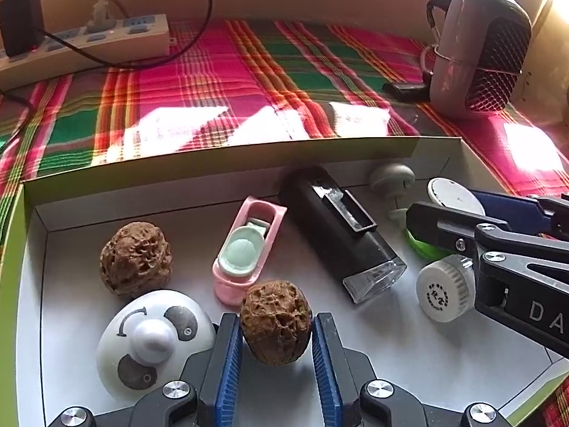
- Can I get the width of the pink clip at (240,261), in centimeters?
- I'd put it at 1.7 cm.
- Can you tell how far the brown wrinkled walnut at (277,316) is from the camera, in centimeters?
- The camera is 10.9 cm from the brown wrinkled walnut at (277,316).
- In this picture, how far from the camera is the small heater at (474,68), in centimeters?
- It's about 22.3 cm away.
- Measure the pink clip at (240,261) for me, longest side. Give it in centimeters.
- My estimate is 4.5 cm.
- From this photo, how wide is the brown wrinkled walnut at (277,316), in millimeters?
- I'd put it at 24 mm.
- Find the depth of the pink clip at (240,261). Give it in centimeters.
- Estimated at 12.3 cm.
